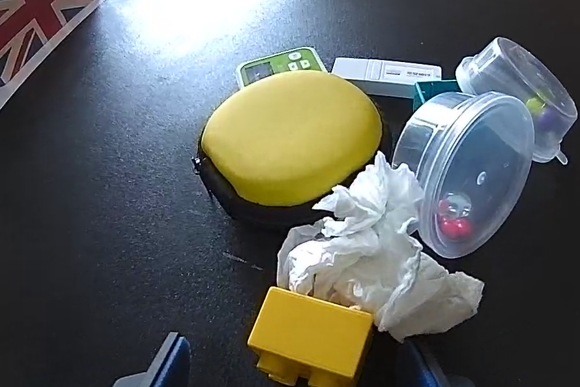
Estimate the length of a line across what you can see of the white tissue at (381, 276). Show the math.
Real size ≈ 5.0 cm
Edge pixels: (321, 199), (426, 333)
Size in the image = √((426 − 321)² + (333 − 199)²) = 170 px
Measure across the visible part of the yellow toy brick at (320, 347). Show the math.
Real size ≈ 3.2 cm
Edge pixels: (252, 329), (362, 359)
Size in the image = √((362 − 252)² + (359 − 329)²) = 114 px
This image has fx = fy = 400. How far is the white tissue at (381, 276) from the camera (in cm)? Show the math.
Distance = focal length × real size / size in the image = 400 × 5.0 / 170 = 11.8 cm
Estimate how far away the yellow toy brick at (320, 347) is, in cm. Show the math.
Distance = focal length × real size / size in the image = 400 × 3.2 / 114 = 11.2 cm
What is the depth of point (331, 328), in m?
0.108
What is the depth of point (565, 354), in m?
0.117
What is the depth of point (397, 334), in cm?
11.1
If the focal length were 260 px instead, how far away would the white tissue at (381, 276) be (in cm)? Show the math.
Distance = focal length × real size / size in the image = 260 × 5.0 / 170 = 7.6 cm
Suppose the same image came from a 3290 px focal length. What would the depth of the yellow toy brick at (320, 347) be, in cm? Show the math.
Distance = focal length × real size / size in the image = 3290 × 3.2 / 114 = 92.4 cm
